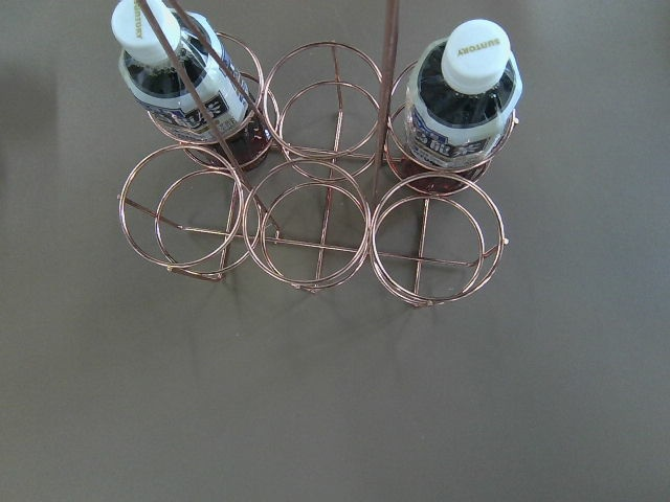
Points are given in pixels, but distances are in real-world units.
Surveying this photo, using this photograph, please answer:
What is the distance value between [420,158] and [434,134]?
0.185 feet

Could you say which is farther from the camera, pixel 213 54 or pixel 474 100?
pixel 213 54

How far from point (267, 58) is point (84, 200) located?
0.721 feet

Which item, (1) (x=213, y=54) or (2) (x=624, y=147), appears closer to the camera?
(1) (x=213, y=54)

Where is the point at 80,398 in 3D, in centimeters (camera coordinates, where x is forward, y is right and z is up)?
(43.2, -22.7, -12.9)

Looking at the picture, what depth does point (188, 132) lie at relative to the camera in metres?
0.32

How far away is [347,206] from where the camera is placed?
17.40 inches

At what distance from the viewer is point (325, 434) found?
414 mm

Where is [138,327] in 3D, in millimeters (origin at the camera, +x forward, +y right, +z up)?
(438, -177, -67)

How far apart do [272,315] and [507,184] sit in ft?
0.79

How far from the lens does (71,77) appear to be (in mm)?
477

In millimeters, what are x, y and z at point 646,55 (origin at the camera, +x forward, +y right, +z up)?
(444, 285, 182)

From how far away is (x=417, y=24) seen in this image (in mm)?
462

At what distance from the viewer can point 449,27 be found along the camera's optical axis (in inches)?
18.11

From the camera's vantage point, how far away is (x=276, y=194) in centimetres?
44.8

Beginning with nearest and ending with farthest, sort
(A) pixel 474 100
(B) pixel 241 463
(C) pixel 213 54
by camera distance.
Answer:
(A) pixel 474 100 → (C) pixel 213 54 → (B) pixel 241 463

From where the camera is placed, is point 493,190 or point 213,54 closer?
point 213,54

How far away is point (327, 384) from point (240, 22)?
0.35 m

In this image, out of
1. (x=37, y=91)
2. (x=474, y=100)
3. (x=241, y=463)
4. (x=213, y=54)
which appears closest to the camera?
(x=474, y=100)

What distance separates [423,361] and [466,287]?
0.244 feet

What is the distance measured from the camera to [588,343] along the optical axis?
411 millimetres

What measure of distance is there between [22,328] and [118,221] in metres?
0.13

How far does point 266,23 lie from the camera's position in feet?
1.55
